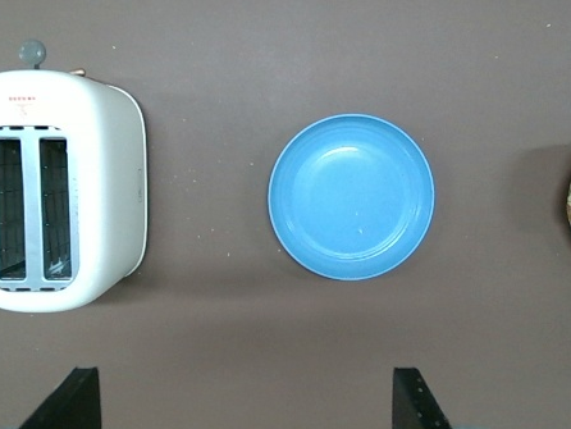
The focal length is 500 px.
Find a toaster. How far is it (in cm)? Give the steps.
Position in the image: (49, 213)
Opposite edges: (43, 71), (43, 311)
Apparent size = 311 - 71 = 240 px
Real size ≈ 21.6 cm
Depth = focal length * real size / apparent size = 500 * 21.6 / 240 = 45.0 cm
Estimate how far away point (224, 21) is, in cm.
59.4
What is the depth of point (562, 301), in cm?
63.3
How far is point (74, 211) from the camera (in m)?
0.44
